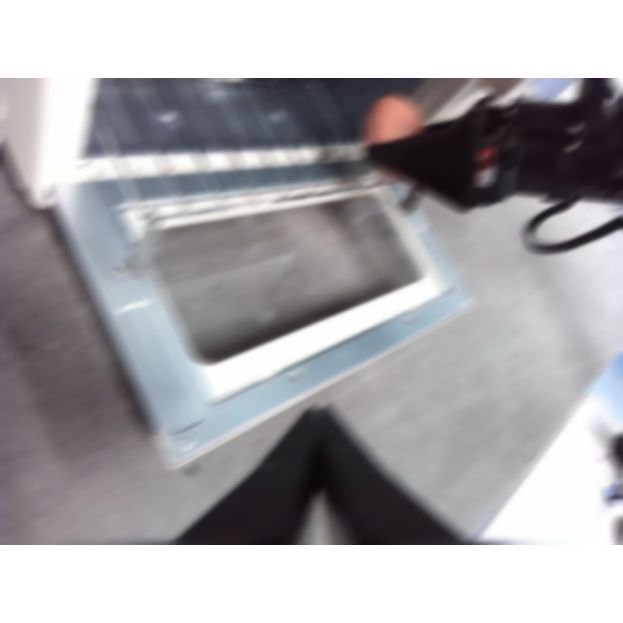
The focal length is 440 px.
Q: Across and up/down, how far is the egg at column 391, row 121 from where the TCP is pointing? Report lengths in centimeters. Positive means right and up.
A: (5.2, 8.8)
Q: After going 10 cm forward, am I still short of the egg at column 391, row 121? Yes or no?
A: yes
